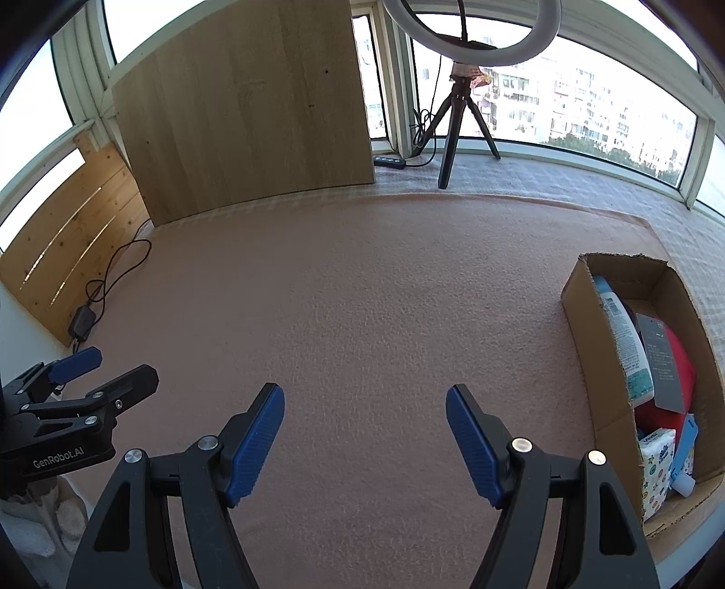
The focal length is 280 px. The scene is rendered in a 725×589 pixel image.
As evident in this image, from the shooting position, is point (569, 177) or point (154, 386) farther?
point (569, 177)

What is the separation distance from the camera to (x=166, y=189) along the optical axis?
0.458 metres

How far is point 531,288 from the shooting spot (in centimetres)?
26.4

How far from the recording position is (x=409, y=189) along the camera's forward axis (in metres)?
0.407

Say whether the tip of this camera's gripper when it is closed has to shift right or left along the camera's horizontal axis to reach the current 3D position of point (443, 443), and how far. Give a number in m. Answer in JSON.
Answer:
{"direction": "right", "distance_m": 0.060}

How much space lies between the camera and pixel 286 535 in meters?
0.165

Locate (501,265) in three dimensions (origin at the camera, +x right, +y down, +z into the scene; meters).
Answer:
(0.157, -0.057, 0.289)

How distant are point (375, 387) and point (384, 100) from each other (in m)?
0.494

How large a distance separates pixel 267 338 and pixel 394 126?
0.450 m

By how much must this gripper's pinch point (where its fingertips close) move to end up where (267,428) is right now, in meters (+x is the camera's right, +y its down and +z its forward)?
(-0.036, 0.004, -0.039)

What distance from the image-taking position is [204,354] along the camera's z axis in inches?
11.04

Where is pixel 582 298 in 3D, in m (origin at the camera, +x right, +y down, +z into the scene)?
(0.201, -0.015, 0.200)

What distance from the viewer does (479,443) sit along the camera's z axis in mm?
75

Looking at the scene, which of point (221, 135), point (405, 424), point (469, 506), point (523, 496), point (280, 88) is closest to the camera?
point (523, 496)

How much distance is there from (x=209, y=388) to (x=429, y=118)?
1.729ft

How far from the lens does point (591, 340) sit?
0.186 metres

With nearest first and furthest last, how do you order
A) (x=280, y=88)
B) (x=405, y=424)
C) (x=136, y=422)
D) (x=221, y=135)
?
(x=405, y=424) < (x=136, y=422) < (x=280, y=88) < (x=221, y=135)

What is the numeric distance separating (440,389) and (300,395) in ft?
0.398

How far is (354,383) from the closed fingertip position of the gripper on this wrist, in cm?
11.1

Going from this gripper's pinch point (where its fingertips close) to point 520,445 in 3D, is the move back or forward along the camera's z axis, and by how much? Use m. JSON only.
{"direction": "back", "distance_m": 0.061}

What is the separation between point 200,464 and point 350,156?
456mm

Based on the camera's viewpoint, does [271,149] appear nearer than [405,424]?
No

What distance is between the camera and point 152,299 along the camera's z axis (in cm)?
36.0

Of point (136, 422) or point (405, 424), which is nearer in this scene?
point (405, 424)

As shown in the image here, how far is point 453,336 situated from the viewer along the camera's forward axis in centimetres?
24.9

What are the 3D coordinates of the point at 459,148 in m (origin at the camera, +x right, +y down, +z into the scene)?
(0.194, -0.338, 0.471)

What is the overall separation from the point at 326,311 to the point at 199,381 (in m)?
0.162
